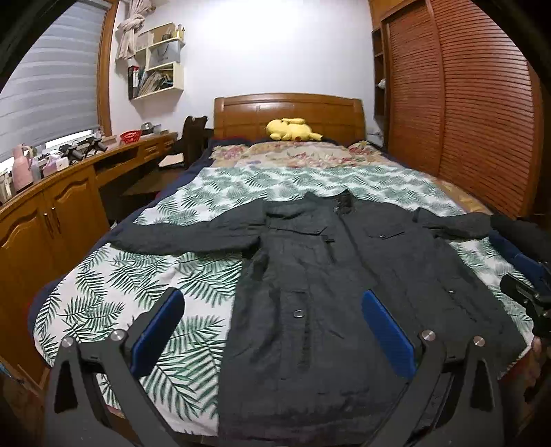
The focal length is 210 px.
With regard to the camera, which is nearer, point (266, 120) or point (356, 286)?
point (356, 286)

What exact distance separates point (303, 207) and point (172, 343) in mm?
494

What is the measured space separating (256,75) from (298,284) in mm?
2040

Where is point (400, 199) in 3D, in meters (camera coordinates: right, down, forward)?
(0.482, -0.110, 0.697)

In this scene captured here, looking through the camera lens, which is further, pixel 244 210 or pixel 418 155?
pixel 418 155

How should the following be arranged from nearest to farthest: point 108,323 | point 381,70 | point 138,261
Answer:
point 108,323
point 138,261
point 381,70

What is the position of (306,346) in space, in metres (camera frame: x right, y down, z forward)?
(0.040, 0.144, 0.229)

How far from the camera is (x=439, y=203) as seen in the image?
632mm

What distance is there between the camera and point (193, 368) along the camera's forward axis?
202 mm

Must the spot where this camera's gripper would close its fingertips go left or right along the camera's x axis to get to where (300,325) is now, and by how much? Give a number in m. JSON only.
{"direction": "right", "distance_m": 0.037}

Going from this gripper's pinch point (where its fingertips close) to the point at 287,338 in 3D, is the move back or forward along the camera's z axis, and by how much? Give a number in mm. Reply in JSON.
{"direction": "forward", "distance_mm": 113}

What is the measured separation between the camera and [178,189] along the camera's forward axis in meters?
0.849

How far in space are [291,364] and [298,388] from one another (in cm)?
3.1

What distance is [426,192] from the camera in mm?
708

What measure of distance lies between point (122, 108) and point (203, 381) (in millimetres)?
2214

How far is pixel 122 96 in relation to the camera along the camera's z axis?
1.305 metres

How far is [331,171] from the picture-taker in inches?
42.43

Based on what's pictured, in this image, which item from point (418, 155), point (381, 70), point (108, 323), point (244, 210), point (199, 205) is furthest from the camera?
point (381, 70)

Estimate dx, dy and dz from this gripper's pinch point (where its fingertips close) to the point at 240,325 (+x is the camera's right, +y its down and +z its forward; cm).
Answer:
(-4.3, 9.1, 12.2)

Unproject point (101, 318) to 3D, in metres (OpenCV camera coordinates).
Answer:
(-0.306, 0.160, 0.256)

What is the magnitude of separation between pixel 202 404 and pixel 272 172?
0.967m

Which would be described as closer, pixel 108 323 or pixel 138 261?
pixel 108 323

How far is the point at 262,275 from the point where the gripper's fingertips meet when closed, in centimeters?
24.8

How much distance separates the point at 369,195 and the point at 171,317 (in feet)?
2.581

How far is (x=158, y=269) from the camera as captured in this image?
1.305 ft

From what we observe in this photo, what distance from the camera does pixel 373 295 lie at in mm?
96

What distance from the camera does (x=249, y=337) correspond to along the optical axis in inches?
9.27
